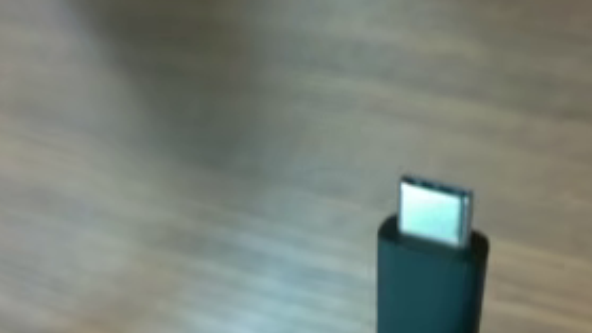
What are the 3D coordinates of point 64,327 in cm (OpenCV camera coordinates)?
(-10.7, 7.6, 34.8)

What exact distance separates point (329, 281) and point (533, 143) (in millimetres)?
99

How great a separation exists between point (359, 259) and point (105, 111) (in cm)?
12.4

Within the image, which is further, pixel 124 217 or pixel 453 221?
pixel 124 217

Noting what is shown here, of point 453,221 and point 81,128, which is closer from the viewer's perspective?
point 453,221

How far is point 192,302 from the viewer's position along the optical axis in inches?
12.13

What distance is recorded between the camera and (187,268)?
0.999ft

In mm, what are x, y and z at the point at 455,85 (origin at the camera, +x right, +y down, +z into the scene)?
(54, -28, 230)

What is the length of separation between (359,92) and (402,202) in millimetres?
172

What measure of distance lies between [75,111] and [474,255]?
0.858 feet

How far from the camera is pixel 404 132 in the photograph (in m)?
0.243

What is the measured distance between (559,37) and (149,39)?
15.8 cm

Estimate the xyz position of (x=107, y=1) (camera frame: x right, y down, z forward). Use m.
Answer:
(-0.073, -0.065, 0.290)

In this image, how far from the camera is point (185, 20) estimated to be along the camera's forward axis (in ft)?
0.900

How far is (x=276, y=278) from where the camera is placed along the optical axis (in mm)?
284

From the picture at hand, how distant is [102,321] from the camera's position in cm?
33.6

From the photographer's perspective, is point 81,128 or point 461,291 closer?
point 461,291

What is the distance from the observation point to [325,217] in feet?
0.875

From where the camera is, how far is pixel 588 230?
0.219 m

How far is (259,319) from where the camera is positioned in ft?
0.963

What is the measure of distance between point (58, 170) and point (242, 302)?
4.02 inches

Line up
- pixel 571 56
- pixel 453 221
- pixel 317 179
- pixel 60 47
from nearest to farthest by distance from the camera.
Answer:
pixel 453 221 → pixel 571 56 → pixel 317 179 → pixel 60 47

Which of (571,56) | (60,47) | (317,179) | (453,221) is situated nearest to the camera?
(453,221)
